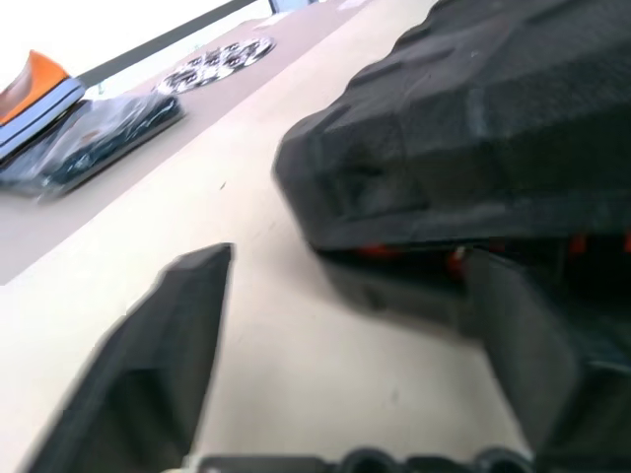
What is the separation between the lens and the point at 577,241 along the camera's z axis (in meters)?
0.087

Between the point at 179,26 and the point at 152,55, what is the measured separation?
11.4 cm

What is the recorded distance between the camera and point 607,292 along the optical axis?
89 millimetres

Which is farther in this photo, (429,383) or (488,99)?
(429,383)

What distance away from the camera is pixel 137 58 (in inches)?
33.56

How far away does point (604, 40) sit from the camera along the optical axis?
74 mm

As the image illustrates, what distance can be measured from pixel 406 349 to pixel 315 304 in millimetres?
38

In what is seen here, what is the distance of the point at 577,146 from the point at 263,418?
0.108 meters

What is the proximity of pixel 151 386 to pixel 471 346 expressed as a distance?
0.298ft

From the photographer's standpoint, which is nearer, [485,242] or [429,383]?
[485,242]

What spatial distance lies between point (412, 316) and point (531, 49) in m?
0.082

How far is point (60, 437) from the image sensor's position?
5.5 cm

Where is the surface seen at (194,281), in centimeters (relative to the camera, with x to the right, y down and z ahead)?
(-2.4, 0.9, 8.1)

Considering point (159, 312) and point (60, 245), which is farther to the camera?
point (60, 245)

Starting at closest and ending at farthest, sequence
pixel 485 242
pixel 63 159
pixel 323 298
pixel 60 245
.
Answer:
pixel 485 242 → pixel 323 298 → pixel 60 245 → pixel 63 159

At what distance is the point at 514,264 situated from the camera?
8.3 cm

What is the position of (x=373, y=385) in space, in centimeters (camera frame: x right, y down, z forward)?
(1.8, 4.4, 11.6)

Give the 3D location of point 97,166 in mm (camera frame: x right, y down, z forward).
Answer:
(-199, -67, 358)

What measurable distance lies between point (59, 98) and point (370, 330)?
498 millimetres

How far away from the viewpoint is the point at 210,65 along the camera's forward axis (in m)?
0.560

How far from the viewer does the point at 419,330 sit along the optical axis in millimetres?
125

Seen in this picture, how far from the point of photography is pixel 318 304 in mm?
144

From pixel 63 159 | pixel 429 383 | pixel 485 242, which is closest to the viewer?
pixel 485 242
